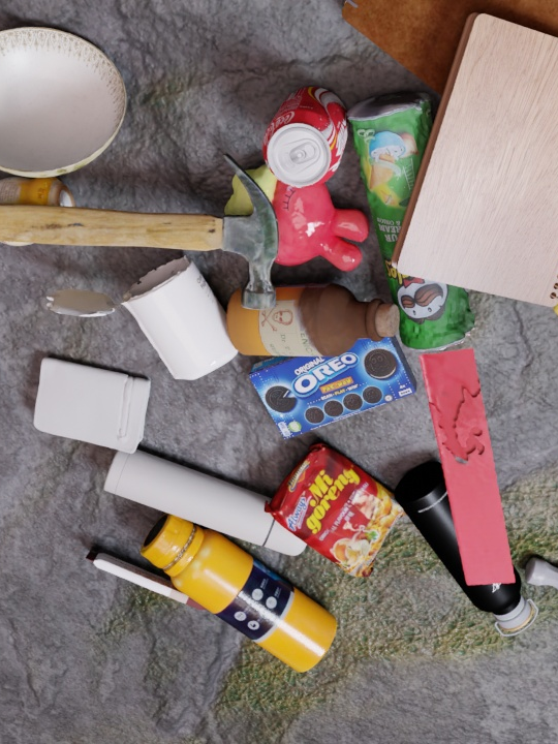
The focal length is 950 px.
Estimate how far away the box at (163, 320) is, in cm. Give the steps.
Edge pixels: (49, 309), (197, 268)
Actual size across the line of sight ≈ 14.5 cm
Size in pixels = sqrt((197 - 49)^2 + (309 - 268)^2) = 154 px
Distance from the camera = focal length * actual size / size in pixels = 950 * 14.5 / 154 = 89.4 cm
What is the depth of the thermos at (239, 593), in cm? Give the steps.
Edge pixels: (152, 528), (329, 649)
Actual size across the line of sight ≈ 24.0 cm
Size in pixels = sqrt((329 - 152)^2 + (649 - 528)^2) = 214 px
Distance from the camera = focal length * actual size / size in pixels = 950 * 24.0 / 214 = 106.5 cm
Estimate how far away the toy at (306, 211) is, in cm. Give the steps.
Edge pixels: (230, 198), (367, 237)
Actual size across the line of sight ≈ 12.9 cm
Size in pixels = sqrt((367 - 230)^2 + (237 - 198)^2) = 142 px
Distance from the camera = focal length * actual size / size in pixels = 950 * 12.9 / 142 = 86.3 cm
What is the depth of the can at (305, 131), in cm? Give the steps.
Edge pixels: (303, 87), (303, 187)
Actual size across the line of sight ≈ 8.4 cm
Size in pixels = 187 - 87 = 100 px
Distance from the camera = focal length * actual size / size in pixels = 950 * 8.4 / 100 = 79.8 cm
